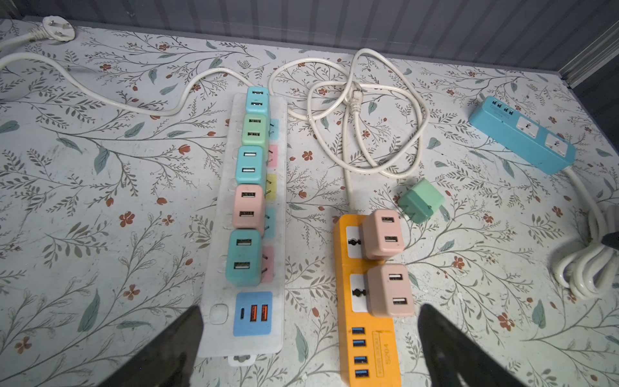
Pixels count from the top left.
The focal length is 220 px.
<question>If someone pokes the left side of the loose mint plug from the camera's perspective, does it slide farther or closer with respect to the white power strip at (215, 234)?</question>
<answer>farther</answer>
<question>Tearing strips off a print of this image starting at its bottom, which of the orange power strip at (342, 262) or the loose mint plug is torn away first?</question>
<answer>the orange power strip</answer>
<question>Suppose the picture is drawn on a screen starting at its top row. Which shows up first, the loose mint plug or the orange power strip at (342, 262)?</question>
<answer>the loose mint plug</answer>
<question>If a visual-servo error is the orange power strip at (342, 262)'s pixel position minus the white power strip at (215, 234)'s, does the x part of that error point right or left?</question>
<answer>right</answer>
